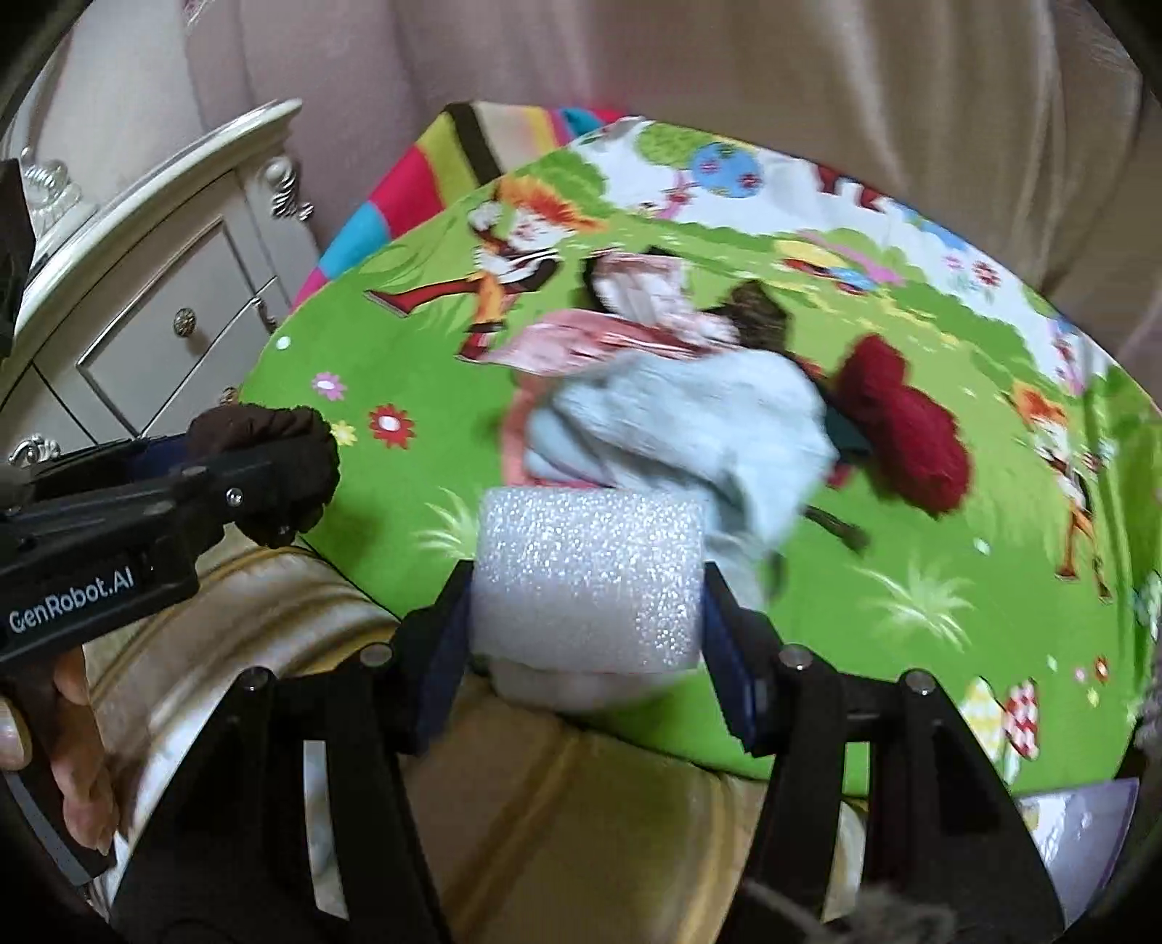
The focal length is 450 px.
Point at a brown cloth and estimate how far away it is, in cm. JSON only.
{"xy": [227, 428], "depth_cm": 10.4}
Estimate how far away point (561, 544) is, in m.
0.108
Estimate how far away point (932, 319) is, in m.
0.366
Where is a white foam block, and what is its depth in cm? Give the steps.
Position in the image: (582, 578)
Edge pixels: (473, 576), (702, 585)
Apparent span = sqrt((702 - 473)**2 + (585 - 576)**2) = 229 px
Real span ~ 5.7 cm
Depth = focal length * real span / apparent span = 450 * 5.7 / 229 = 11.2 cm
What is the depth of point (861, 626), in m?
0.192
